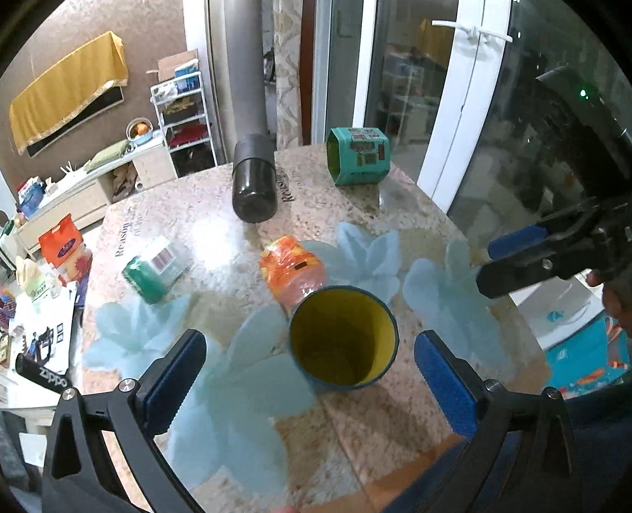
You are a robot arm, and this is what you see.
distance from camera to the worktop located at (421, 421): 21.1 cm
